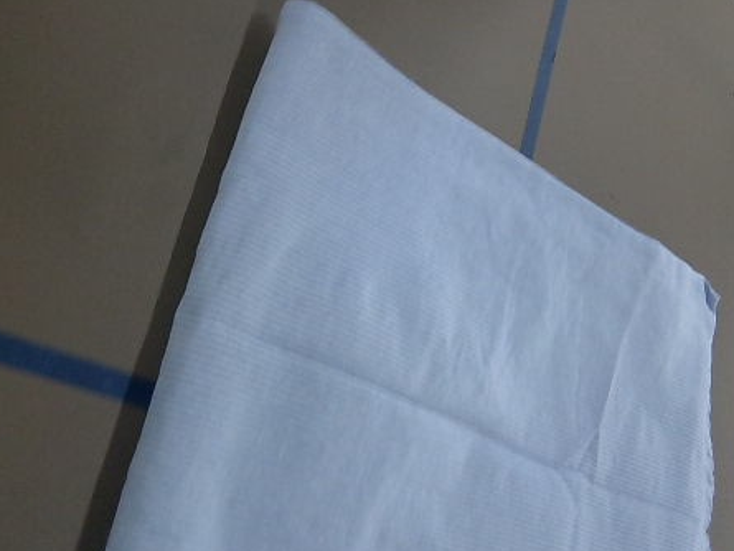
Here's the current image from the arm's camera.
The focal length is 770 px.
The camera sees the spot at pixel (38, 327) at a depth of 9.7 in.
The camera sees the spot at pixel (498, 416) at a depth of 14.3 in.
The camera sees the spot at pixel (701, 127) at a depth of 19.9 in.
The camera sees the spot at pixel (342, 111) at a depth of 12.7 in.
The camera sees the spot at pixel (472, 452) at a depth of 13.9 in.
